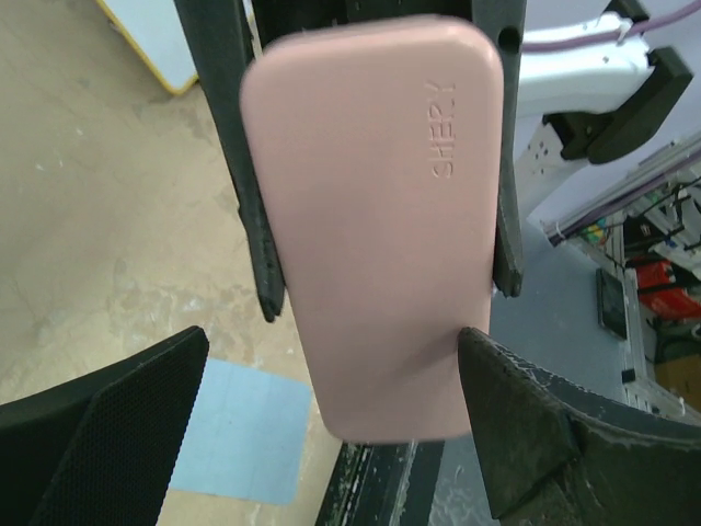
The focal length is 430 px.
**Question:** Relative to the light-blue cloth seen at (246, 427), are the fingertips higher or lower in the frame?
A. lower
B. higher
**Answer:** B

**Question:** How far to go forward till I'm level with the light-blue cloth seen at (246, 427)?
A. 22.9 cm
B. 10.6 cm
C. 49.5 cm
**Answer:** B

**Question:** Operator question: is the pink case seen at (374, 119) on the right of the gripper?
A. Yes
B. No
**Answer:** A

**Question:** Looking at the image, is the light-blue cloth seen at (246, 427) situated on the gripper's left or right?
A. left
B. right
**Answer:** A

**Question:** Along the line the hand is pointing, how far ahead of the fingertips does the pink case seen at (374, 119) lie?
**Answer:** 1.9 cm.

